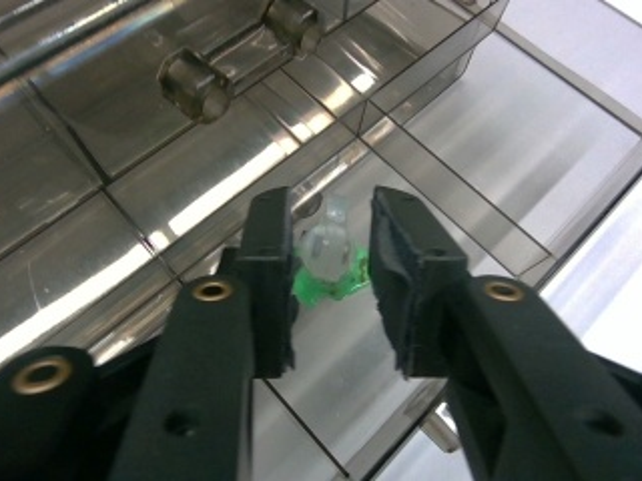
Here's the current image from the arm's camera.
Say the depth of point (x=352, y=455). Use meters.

0.133

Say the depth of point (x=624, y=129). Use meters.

0.191

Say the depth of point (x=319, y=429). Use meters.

0.136

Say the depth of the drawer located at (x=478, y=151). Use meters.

0.184

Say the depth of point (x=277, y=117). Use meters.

0.187

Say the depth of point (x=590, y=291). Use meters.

0.159

